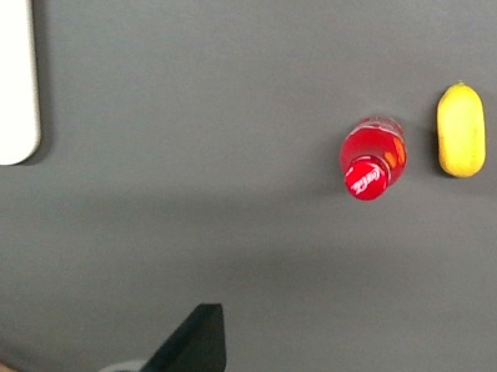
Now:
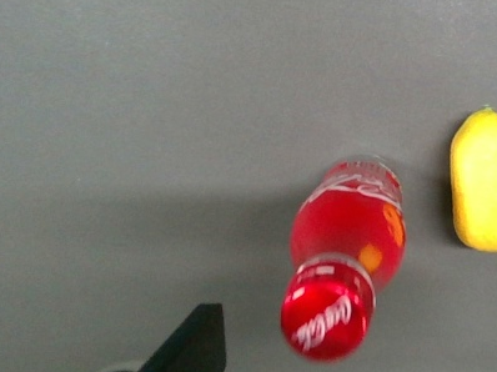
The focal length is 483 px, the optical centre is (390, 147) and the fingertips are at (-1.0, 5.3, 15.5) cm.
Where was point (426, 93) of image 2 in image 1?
[421, 72]
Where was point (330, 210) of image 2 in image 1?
[363, 138]
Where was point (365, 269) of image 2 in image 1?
[386, 162]
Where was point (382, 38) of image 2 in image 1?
[391, 35]
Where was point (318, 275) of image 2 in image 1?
[361, 159]
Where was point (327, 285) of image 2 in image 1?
[366, 162]
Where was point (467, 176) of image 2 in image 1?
[446, 126]
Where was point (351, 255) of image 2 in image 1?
[379, 154]
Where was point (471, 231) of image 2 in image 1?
[449, 161]
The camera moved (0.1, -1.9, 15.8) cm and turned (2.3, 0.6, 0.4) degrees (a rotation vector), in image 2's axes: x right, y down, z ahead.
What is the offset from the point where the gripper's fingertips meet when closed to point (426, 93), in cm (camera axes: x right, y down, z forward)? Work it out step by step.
In image 1: (421, 72)
Lens distortion: small
Without the rotation = (421, 72) rotated by (-2.3, -0.6, -0.4) degrees = (415, 92)
Parallax in x = 415 - 426 = -11 px
Pixels from centre = 415 - 390 = 25 px
Depth = (focal length * move right - pixels from centre * move ahead) / parallax = (483 * 0.1 - 25 * 15.8) / (-11) = (48.3 - 395) / (-11) = -346.7 / (-11) = 31.5 cm
Right of the camera = (x - centre x) * depth / focal length = (426 - 390) * 31.5 / 483 = 2.3 cm
Down from the camera = (y - centre y) * depth / focal length = (93 - 147) * 31.5 / 483 = -3.5 cm
From the fingertips = (right, down, depth) - fingertips = (2.3, -3.5, 31.5) - (-1.0, 5.3, 15.5) = (3.3, -8.8, 16.0) cm
Would closing now pinch that exact spot? no
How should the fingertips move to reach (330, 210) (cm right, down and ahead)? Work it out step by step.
In image 1: (363, 138)
Lens distortion: small
Without the rotation = (363, 138) rotated by (-2.3, -0.6, -0.4) degrees = (358, 158)
Parallax in y = 158 - 210 = -52 px
Pixels from centre = 158 - 147 = 11 px
Depth = (focal length * move down - pixels from centre * move ahead) / parallax = (483 * (-1.9) - 11 * 15.8) / (-52) = (-917.7 - 173.8) / (-52) = -1091.5 / (-52) = 21.0 cm
Right of the camera = (x - centre x) * depth / focal length = (330 - 390) * 21.0 / 483 = -2.6 cm
Down from the camera = (y - centre y) * depth / focal length = (210 - 147) * 21.0 / 483 = 2.7 cm
From the fingertips = (right, down, depth) - fingertips = (-2.6, 2.7, 21.0) - (-1.0, 5.3, 15.5) = (-1.6, -2.6, 5.5) cm
Would closing now pinch that exact spot? no
